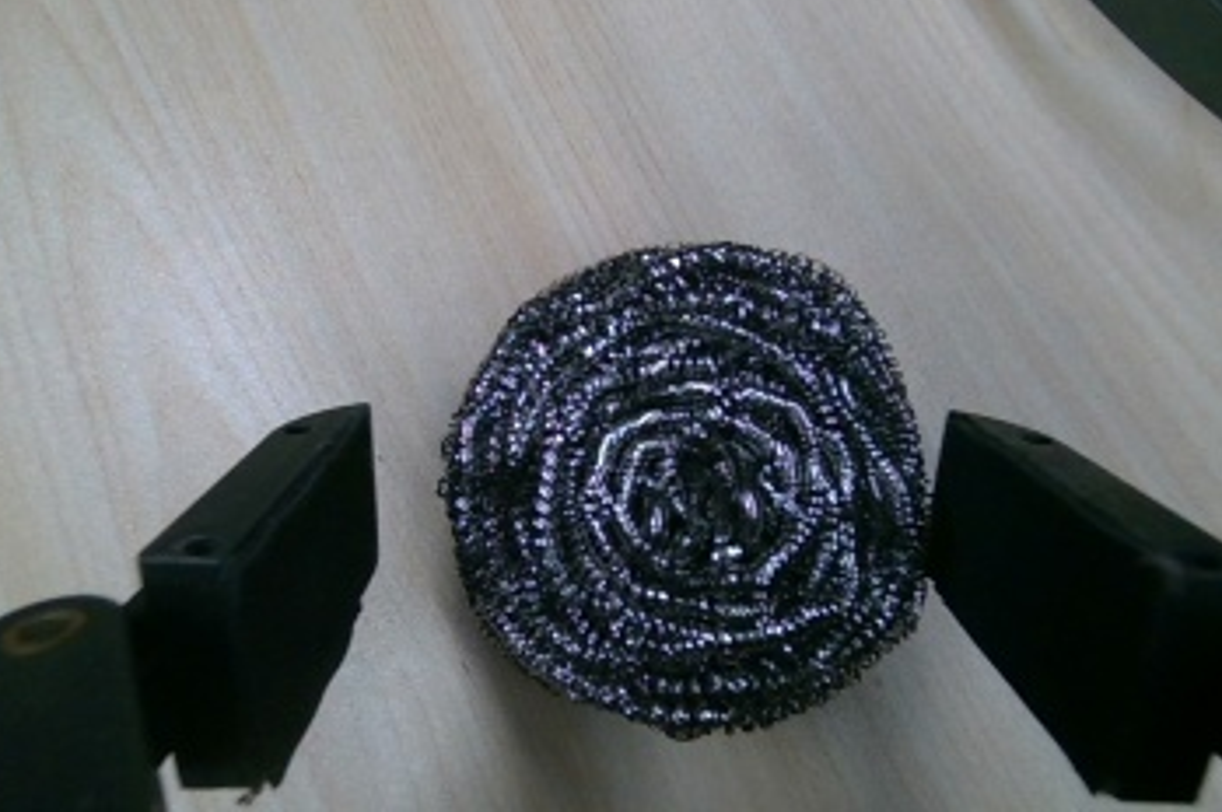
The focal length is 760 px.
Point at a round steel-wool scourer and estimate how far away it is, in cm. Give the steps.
Pixel: (688, 491)
Endpoints: (634, 254), (738, 726)
Apparent size = sqrt((738 - 634)^2 + (726 - 254)^2) = 483 px
Real size ≈ 5.5 cm
Distance from the camera = focal length * real size / apparent size = 760 * 5.5 / 483 = 8.7 cm
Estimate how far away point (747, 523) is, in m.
0.084
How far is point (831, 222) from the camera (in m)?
0.125
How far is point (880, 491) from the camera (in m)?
0.085
